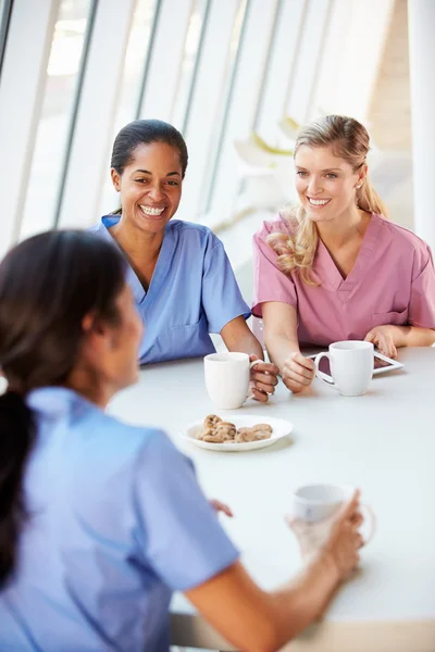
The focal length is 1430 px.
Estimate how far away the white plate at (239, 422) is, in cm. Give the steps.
Edge pixels: (184, 433), (291, 433)
Real size ~ 19.2 cm
Size in pixels = 291 - 184 = 107 px
Distance from the camera = focal length * real size / size in pixels = 1430 * 19.2 / 107 = 256.6 cm
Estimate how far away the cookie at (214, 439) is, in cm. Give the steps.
Edge pixels: (201, 438), (223, 440)
Real size ~ 3.9 cm
Size in pixels = sqrt((223 - 201)**2 + (440 - 438)**2) = 22 px
Distance from the camera = focal length * real size / size in pixels = 1430 * 3.9 / 22 = 253.5 cm
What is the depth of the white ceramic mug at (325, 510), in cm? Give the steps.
Edge pixels: (290, 520), (375, 520)
Real size ~ 12.5 cm
Size in pixels = 375 - 290 = 85 px
Distance from the camera = focal length * real size / size in pixels = 1430 * 12.5 / 85 = 210.3 cm
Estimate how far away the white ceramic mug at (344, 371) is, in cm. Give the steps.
Edge pixels: (314, 368), (373, 368)
Real size ~ 11.5 cm
Size in pixels = 373 - 314 = 59 px
Distance from the camera = focal length * real size / size in pixels = 1430 * 11.5 / 59 = 278.7 cm
